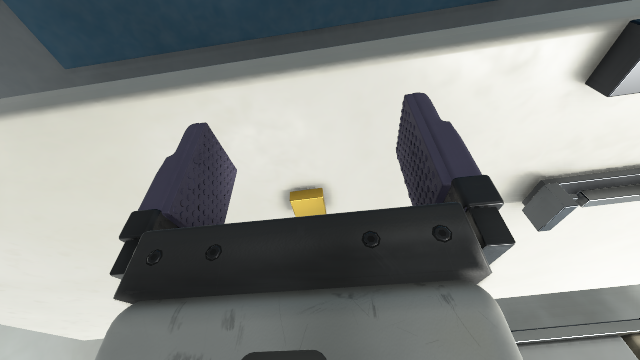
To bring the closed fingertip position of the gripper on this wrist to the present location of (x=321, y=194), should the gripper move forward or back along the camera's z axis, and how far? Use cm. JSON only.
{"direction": "forward", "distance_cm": 22.0}

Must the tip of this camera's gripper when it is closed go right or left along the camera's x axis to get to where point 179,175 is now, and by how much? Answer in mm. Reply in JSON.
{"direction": "left", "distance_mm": 51}

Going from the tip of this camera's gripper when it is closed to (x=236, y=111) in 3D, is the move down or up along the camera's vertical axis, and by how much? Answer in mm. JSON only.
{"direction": "up", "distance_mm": 50}

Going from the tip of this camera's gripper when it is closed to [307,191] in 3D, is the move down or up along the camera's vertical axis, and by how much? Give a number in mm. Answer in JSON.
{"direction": "down", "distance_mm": 40}

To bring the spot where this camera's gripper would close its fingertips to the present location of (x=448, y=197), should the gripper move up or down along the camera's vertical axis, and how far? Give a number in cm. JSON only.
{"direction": "down", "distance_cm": 2.9}

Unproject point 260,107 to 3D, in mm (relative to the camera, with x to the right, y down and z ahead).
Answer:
(-63, -77, 255)

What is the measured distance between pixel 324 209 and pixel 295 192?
5.2cm

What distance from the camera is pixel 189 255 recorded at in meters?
0.067

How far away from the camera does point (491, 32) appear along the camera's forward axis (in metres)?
0.231

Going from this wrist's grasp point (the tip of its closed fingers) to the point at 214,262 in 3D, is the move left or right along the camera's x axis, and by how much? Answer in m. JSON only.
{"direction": "left", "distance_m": 0.022}

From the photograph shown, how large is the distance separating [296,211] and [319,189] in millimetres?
51

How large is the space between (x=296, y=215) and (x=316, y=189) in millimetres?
56

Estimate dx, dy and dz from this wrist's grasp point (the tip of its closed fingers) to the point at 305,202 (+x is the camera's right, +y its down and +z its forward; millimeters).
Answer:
(-15, 56, 225)

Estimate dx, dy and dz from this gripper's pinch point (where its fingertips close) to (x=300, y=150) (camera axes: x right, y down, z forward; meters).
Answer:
(-0.018, -0.014, 0.174)

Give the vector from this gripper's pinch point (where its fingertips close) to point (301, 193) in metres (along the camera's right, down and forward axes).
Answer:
(-0.021, 0.043, 0.226)

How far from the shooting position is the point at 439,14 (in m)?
0.900

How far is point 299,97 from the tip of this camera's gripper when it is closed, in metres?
0.137

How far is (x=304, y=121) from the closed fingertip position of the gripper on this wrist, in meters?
0.149

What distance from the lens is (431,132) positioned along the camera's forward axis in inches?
3.61

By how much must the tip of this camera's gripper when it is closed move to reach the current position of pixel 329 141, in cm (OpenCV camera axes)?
(1.8, -2.4, 16.6)
